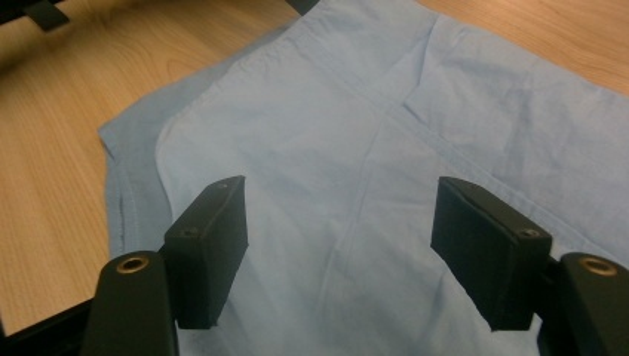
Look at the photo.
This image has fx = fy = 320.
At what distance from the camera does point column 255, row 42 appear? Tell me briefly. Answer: Maybe 220mm.
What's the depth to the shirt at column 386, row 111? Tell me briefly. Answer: Around 156mm.
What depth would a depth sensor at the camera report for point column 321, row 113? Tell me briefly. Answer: Somewhere near 160mm.
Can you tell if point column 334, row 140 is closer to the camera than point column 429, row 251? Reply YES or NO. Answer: NO
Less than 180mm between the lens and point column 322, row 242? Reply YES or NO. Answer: YES
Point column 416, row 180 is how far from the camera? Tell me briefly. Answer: Roughly 138mm from the viewpoint.
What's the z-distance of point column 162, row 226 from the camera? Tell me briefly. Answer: That's 144mm.
